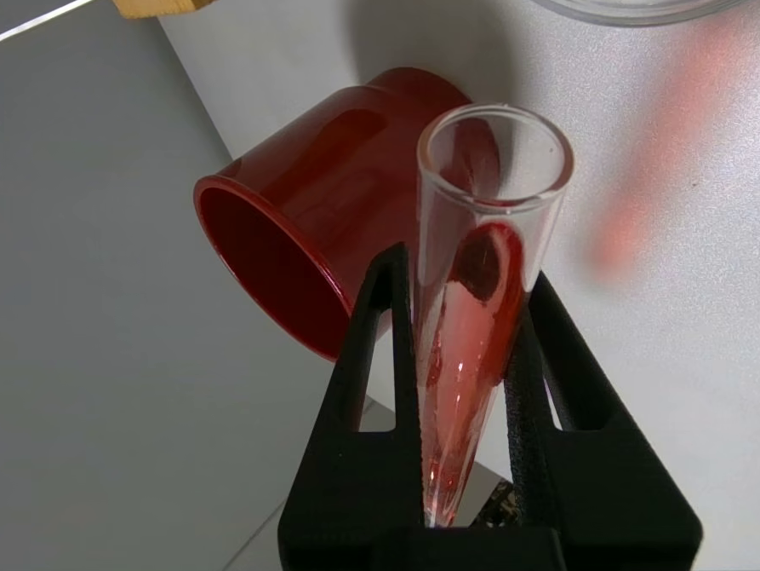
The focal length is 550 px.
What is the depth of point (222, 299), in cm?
41.4
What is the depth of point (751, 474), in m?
0.238
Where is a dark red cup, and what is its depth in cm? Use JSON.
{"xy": [308, 204], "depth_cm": 16.1}
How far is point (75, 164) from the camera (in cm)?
31.5
